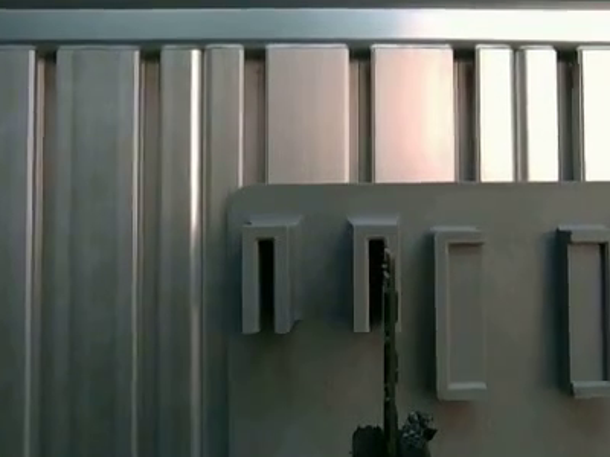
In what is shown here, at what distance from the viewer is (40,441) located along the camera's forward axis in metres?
0.232

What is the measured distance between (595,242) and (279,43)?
0.441 ft

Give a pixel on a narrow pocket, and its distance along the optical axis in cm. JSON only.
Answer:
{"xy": [365, 279], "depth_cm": 19.8}

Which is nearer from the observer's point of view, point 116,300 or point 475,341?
point 475,341

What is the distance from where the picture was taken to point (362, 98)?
227 millimetres

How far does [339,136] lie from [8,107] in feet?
0.407

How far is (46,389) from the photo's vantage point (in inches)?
9.11

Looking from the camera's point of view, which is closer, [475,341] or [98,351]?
[475,341]

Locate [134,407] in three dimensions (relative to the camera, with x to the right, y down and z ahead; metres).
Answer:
(-0.062, 0.066, 0.230)

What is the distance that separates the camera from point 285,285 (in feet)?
0.656

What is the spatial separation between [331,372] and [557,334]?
8.3cm

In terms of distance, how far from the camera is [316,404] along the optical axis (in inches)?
8.71

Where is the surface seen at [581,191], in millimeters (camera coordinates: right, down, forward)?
(101, -14, 214)

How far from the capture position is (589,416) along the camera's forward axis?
21.6cm

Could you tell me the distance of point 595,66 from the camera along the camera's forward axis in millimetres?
218

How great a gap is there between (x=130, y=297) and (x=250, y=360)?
0.050 metres

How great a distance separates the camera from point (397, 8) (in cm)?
22.3
